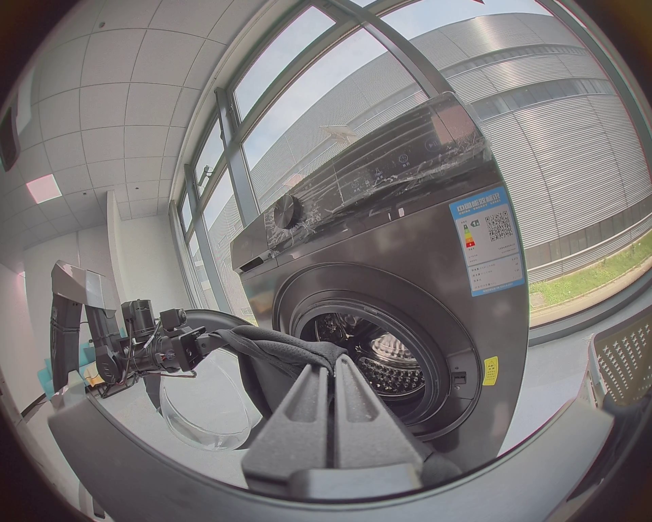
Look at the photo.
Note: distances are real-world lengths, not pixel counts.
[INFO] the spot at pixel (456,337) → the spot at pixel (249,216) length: 148.5 cm.
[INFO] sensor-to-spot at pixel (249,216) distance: 135.2 cm.
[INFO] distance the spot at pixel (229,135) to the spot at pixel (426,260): 196.9 cm.
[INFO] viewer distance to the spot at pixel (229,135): 133.9 cm.
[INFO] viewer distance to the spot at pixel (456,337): 19.1 cm.
